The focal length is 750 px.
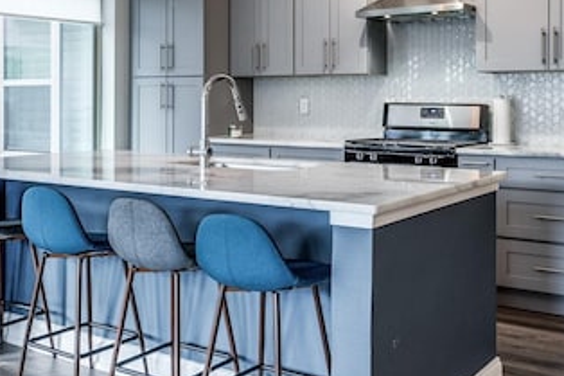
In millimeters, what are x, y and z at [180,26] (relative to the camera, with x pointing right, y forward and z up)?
(-758, 5514, 1210)

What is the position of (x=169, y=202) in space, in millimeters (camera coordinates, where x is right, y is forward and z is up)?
(-452, 3043, -54)

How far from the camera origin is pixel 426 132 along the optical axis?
16.2 ft

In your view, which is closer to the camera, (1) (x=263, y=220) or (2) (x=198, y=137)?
(1) (x=263, y=220)

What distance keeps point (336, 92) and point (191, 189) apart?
312 cm

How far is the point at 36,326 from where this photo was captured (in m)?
3.65

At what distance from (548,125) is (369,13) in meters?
1.33

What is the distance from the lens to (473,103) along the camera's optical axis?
4.84 metres

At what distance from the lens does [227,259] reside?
2352mm

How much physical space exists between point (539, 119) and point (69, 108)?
3.47m

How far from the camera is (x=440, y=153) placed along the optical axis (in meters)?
4.30

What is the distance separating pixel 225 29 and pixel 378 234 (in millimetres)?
3736

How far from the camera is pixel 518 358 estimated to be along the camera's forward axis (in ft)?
11.3

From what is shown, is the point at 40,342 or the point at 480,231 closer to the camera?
the point at 480,231

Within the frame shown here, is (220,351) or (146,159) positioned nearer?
(220,351)

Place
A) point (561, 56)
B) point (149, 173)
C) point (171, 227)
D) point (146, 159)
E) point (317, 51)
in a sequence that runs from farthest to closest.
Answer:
point (317, 51) → point (561, 56) → point (146, 159) → point (149, 173) → point (171, 227)

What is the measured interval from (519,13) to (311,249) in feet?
8.07

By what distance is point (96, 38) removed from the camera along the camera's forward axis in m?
5.84

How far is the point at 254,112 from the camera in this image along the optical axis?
232 inches

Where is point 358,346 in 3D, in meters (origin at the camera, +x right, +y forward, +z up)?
(0.22, 2.23, -0.46)

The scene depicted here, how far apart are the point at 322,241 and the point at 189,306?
2.45ft

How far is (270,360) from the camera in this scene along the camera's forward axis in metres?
2.85

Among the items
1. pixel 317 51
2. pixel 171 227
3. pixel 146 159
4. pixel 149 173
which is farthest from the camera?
pixel 317 51
